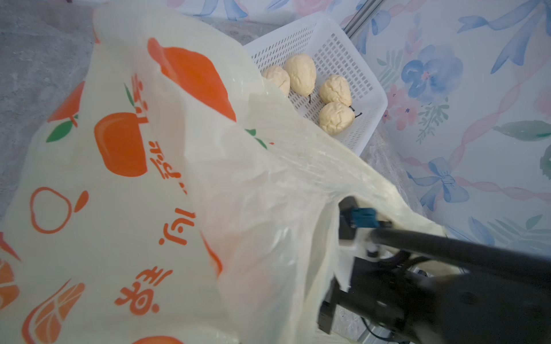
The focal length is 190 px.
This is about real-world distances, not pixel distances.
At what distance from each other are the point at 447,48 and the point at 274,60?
1.603 feet

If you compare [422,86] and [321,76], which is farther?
[422,86]

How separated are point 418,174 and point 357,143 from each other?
1.391 ft

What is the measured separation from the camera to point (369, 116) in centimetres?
45.4

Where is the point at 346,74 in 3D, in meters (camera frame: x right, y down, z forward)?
(0.195, -0.244, 0.500)

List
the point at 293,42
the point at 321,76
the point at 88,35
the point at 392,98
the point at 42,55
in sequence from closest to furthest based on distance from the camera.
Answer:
the point at 42,55 < the point at 88,35 < the point at 293,42 < the point at 321,76 < the point at 392,98

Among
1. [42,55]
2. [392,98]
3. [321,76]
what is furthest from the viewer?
[392,98]

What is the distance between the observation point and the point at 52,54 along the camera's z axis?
0.899 ft

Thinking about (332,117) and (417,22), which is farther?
(417,22)

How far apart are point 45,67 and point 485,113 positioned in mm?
894

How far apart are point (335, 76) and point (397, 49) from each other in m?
0.30

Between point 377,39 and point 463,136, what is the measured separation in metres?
0.38

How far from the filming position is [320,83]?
529 millimetres

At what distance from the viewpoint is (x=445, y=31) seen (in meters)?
0.51

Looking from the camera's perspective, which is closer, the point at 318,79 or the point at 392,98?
the point at 318,79

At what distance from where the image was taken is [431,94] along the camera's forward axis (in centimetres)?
56.5

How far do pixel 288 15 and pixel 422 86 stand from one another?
0.44 meters

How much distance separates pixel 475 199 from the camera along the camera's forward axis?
558 mm

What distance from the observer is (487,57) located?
46.8 cm

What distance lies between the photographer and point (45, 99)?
25.7 centimetres

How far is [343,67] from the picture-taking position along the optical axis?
494mm

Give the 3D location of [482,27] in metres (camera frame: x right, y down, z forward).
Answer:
(0.506, -0.332, 0.462)

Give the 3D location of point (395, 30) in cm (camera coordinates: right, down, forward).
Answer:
(38.0, -41.5, 59.0)
